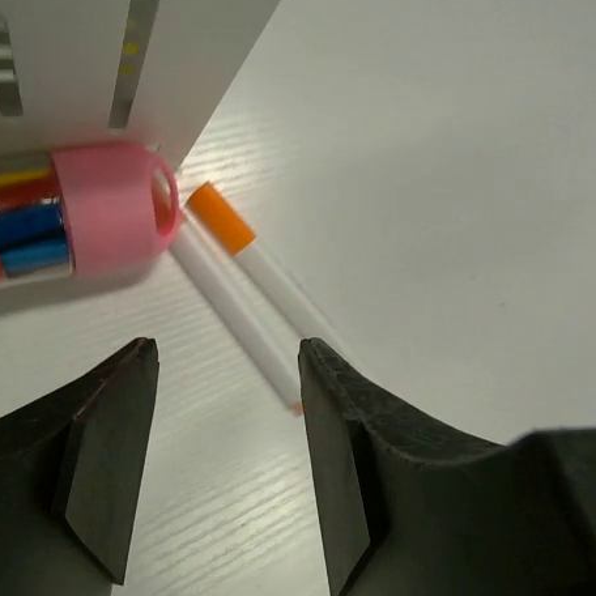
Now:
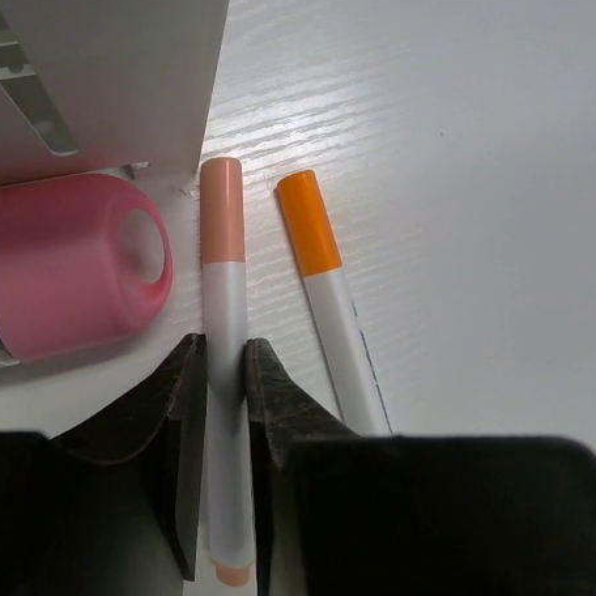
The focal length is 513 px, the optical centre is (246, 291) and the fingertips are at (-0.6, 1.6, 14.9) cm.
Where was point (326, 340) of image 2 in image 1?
[265, 284]
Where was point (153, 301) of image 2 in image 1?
[164, 238]
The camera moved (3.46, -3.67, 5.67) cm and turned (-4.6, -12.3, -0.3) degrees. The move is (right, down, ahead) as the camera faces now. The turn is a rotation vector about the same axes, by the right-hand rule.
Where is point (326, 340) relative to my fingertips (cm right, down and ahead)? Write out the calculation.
Match in image 1: (265, 284)
Lens distortion: small
Without the rotation = (265, 284) rotated by (4.6, 12.3, 0.3) degrees = (378, 242)
Disparity in y = 242 − 340 = -98 px
Pixels from centre = 242 − 291 = -49 px
Depth = (focal length × move down − pixels from centre × move ahead) / disparity = (513 × (-3.67) − (-49) × 5.67) / (-98) = (-1882.71 − (-277.83)) / (-98) = -1604.88 / (-98) = 16.4 cm
Right of the camera = (x − centre x) × depth / focal length = (326 − 246) × 16.4 / 513 = 2.6 cm
Down from the camera = (y − centre y) × depth / focal length = (340 − 291) × 16.4 / 513 = 1.6 cm
From the fingertips = (right, down, depth) − fingertips = (2.6, 1.6, 16.4) − (-0.6, 1.6, 14.9) = (3.2, 0.0, 1.5) cm
Between the fingers? maybe
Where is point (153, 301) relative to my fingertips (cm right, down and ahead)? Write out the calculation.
Match in image 1: (164, 238)
Lens distortion: small
Without the rotation = (164, 238) rotated by (4.6, 12.3, 0.3) degrees = (275, 196)
Disparity in x = 275 − 153 = 122 px
Pixels from centre = 275 − 246 = 29 px
Depth = (focal length × move right − pixels from centre × move ahead) / disparity = (513 × 3.46 − 29 × 5.67) / 122 = (1774.98 − 164.43) / 122 = 1610.55 / 122 = 13.2 cm
Right of the camera = (x − centre x) × depth / focal length = (153 − 246) × 13.2 / 513 = -2.4 cm
Down from the camera = (y − centre y) × depth / focal length = (301 − 291) × 13.2 / 513 = 0.3 cm
From the fingertips = (right, down, depth) − fingertips = (-2.4, 0.3, 13.2) − (-0.6, 1.6, 14.9) = (-1.8, -1.3, -1.7) cm
Between the fingers? no
